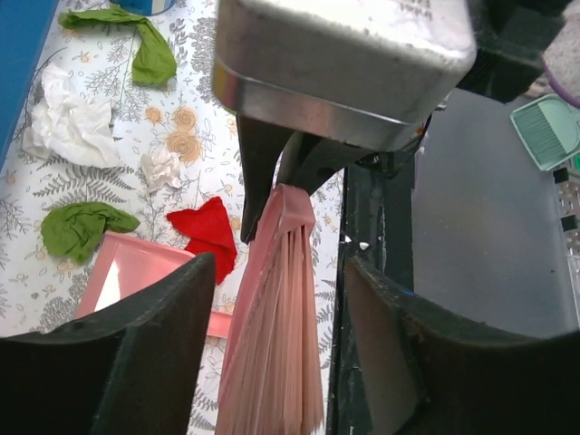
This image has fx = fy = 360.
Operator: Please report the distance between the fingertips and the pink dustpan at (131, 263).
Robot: 29.7 cm
